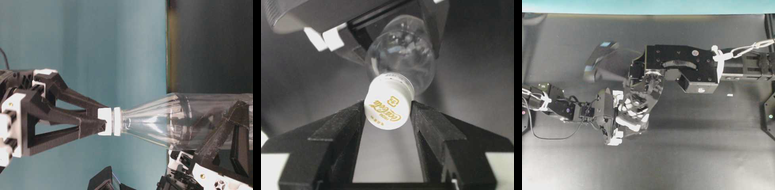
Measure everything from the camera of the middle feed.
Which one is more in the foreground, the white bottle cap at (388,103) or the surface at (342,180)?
The surface at (342,180).

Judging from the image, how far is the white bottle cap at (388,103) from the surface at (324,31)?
6.0 cm.

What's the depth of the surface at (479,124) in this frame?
37.2 cm.

